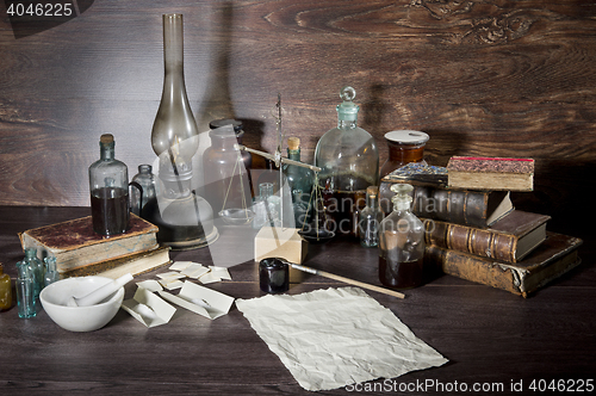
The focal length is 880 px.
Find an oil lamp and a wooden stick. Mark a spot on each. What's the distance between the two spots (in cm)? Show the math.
Oil lamp: pixel (177, 155), depth ≈ 153.0 cm
Wooden stick: pixel (347, 280), depth ≈ 129.5 cm
Gap in the image plane ≈ 34.2 cm
Depth gap = 153.0 - 129.5 = 23.5 cm
Straight-line distance = sqrt(gap in the image plane^2 + depth gap^2) = sqrt(34.2^2 + 23.5^2) = 41.5 cm
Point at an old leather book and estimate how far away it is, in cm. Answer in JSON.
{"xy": [510, 272], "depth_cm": 126.3}
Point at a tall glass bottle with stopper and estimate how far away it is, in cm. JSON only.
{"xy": [346, 166], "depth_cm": 151.5}
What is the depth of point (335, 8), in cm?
156.0
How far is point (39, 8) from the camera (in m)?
1.592
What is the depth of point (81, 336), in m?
1.142
